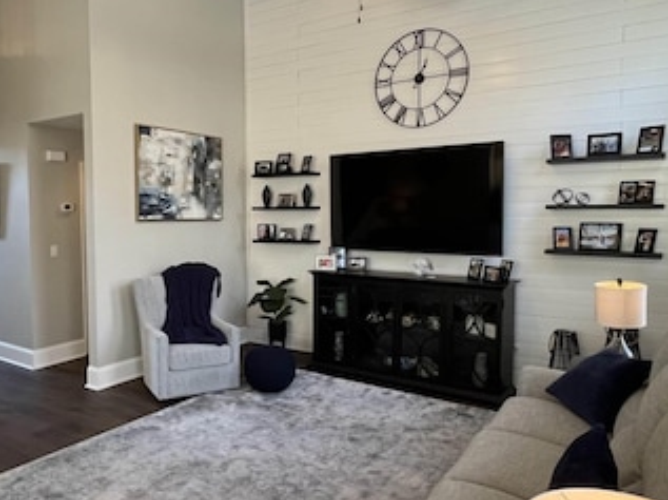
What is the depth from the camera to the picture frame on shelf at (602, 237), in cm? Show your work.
Opposite edges: (577, 237), (622, 237)
Actual size across the view ≈ 34.2 cm
Size in the image = 622 − 577 = 45 px
Focal length ≈ 560 px
Depth = focal length × actual size / size in the image = 560 × 34.2 / 45 = 425.6 cm
